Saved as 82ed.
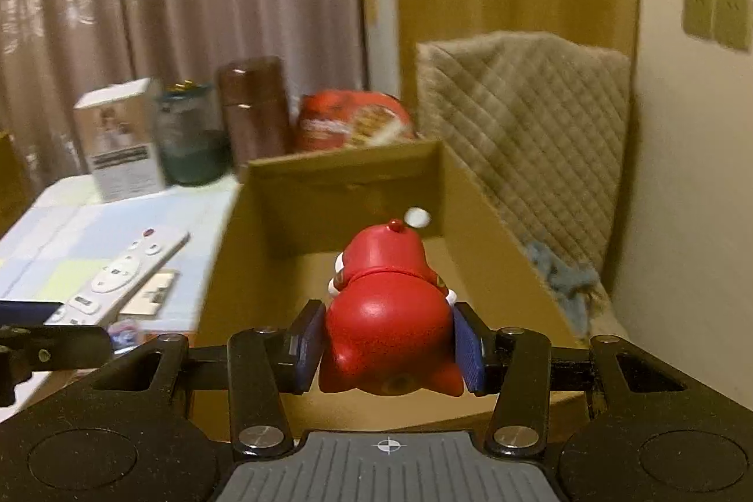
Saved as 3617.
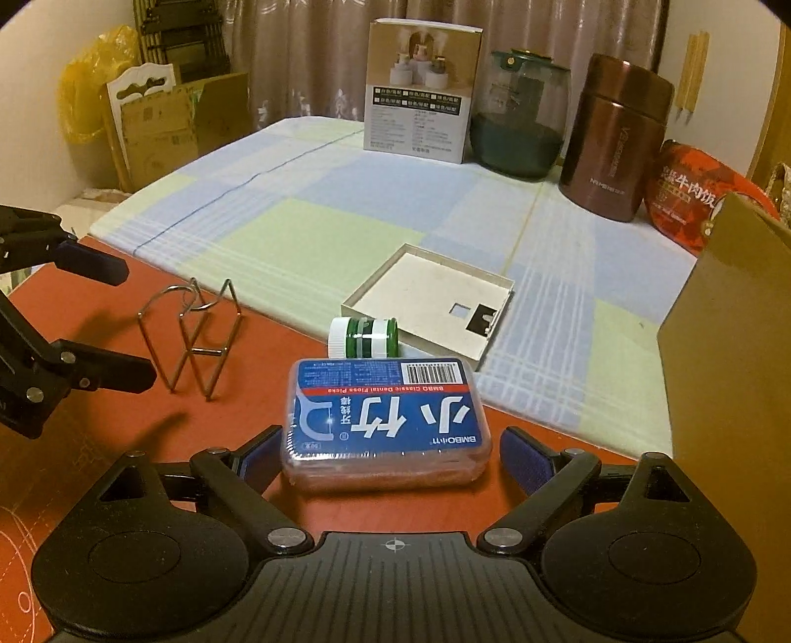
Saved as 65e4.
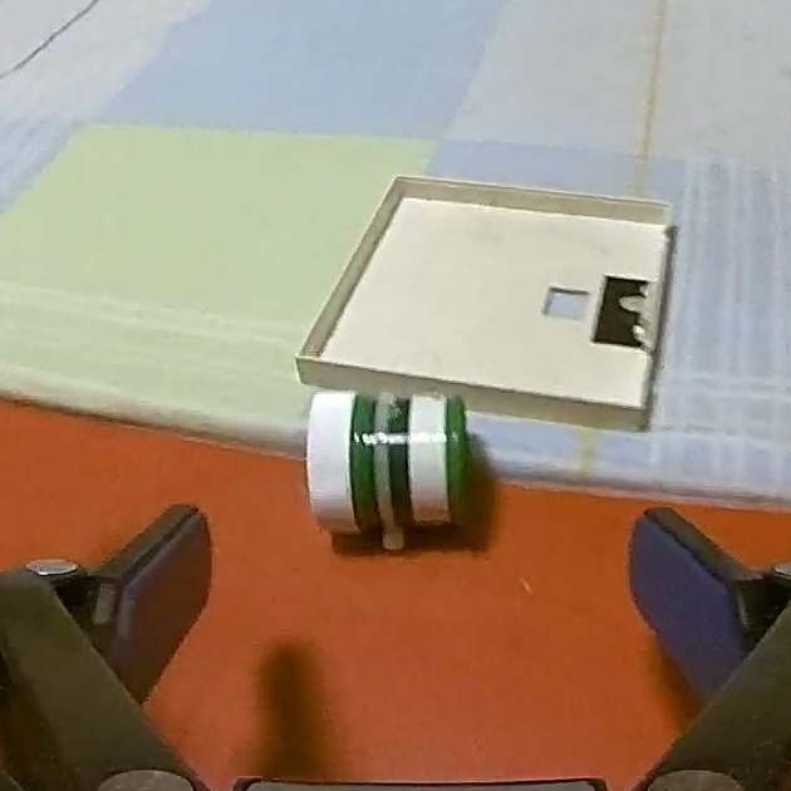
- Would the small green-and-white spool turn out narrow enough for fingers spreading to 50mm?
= Yes.
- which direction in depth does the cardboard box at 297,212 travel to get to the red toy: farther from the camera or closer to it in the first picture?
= closer
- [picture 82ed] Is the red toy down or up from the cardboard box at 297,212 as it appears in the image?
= down
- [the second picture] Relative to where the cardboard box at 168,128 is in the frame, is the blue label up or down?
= down
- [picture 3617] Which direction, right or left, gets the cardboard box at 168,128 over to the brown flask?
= right
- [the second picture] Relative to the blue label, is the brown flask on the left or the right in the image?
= right
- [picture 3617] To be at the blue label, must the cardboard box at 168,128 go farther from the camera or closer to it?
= closer
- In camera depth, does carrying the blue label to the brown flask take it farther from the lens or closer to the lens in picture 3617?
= farther
